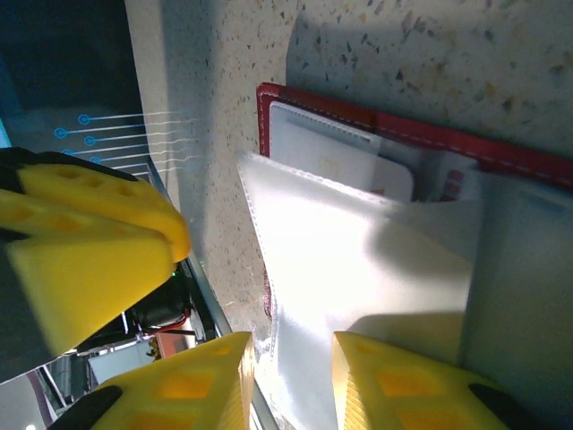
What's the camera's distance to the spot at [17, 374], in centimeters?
about 9.7 centimeters

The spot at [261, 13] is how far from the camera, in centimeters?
about 12.2 centimeters

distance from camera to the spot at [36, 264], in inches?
about 3.4 inches

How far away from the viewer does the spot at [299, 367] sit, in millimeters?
about 136 millimeters

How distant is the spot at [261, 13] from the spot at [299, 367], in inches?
about 5.2 inches

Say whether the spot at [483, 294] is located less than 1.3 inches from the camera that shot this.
nope

